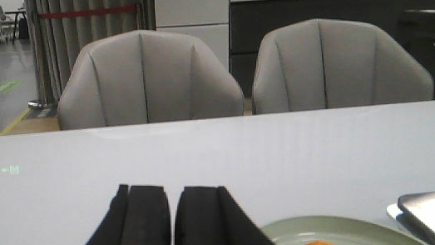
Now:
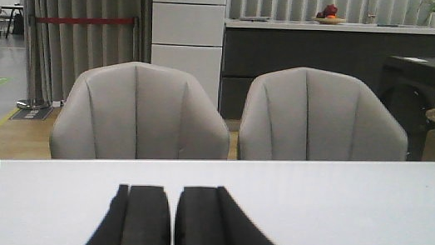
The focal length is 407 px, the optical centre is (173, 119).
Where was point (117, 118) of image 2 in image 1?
[125, 89]
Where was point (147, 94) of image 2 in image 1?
[154, 62]
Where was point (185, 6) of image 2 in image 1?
out of view
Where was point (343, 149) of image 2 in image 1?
[365, 100]
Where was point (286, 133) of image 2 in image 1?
[303, 89]
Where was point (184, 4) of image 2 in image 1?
out of view
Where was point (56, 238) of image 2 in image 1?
[68, 197]
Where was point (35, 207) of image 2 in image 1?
[44, 172]
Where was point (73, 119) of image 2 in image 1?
[79, 92]
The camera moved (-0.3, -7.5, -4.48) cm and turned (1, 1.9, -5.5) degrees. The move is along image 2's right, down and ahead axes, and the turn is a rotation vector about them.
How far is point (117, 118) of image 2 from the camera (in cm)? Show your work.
Same point in image 1: (125, 89)
Lens distortion: small
With the camera's turn undone = (125, 89) rotated by (-1, -1.9, 5.5) degrees = (114, 91)
Parallax in y = 91 - 118 = -27 px
Pixels from centre = 91 - 119 = -28 px
Depth = (focal length * move down - pixels from centre * move ahead) / parallax = (407 * (-7.5) - (-28) * (-4.48)) / (-27) = (-3052.5 - 125.44) / (-27) = -3177.94 / (-27) = 117.7 cm
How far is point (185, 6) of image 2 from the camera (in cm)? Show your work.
Same point in image 1: out of view, so can't triangulate
Depth by eye ≈ 314.4 cm
